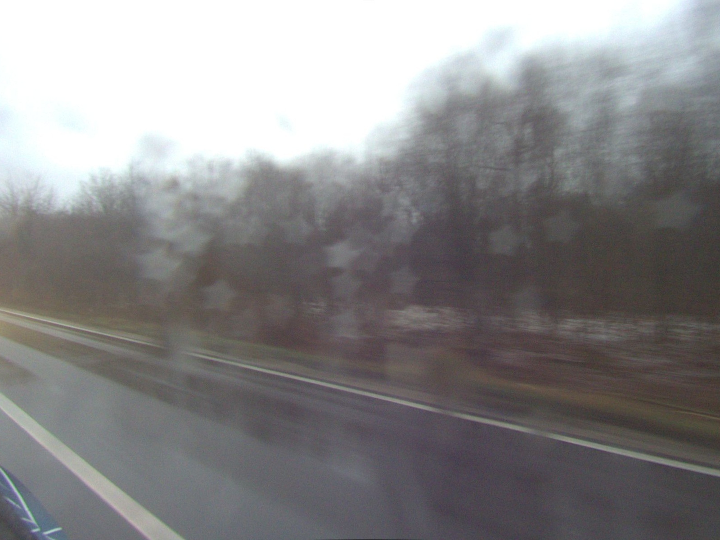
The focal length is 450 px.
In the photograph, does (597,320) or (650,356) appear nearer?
(597,320)

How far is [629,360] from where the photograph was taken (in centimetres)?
1617

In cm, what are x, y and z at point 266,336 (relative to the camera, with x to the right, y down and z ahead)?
(-366, 253, 1779)

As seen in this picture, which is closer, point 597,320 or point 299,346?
point 597,320

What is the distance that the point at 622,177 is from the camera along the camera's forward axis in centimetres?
1156

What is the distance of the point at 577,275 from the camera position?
20093 millimetres

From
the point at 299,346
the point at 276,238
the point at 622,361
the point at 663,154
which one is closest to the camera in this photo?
the point at 663,154

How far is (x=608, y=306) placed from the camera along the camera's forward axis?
16.5 meters

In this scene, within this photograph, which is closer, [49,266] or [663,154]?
[663,154]

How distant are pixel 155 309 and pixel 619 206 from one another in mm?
22460

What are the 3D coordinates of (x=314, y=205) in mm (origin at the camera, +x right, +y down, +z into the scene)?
(-2396, -3362, 24092)

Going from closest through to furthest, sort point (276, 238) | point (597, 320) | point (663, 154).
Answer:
point (663, 154) < point (597, 320) < point (276, 238)

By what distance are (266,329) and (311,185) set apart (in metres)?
10.6

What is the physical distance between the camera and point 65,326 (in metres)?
14.8

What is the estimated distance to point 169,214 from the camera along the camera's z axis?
27484 millimetres

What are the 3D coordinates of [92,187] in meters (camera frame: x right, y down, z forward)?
(-25.81, -7.77, 44.18)

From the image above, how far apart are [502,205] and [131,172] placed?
37.4 metres

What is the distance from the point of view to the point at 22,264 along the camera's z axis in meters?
46.5

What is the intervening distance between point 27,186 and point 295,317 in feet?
160

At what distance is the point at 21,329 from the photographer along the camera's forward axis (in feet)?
45.6

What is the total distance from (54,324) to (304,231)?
36.2 ft

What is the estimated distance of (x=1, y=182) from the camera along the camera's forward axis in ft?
162

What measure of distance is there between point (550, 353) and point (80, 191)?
45.1 m
